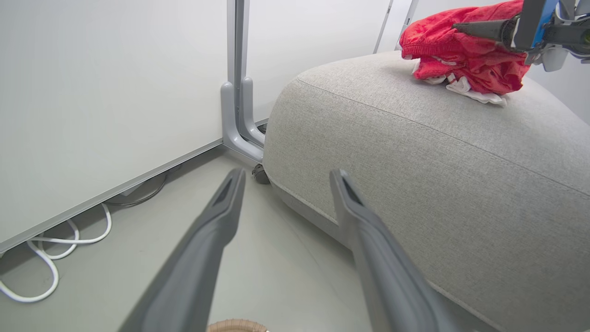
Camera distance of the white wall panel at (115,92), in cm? Approx. 38.8 cm
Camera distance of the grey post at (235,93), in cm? Approx. 64.5 cm
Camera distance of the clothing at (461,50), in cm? Approx. 31.4 cm
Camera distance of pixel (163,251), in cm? Approx. 45.0 cm
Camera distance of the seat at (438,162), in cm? Approx. 27.8 cm
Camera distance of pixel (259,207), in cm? Approx. 57.7 cm
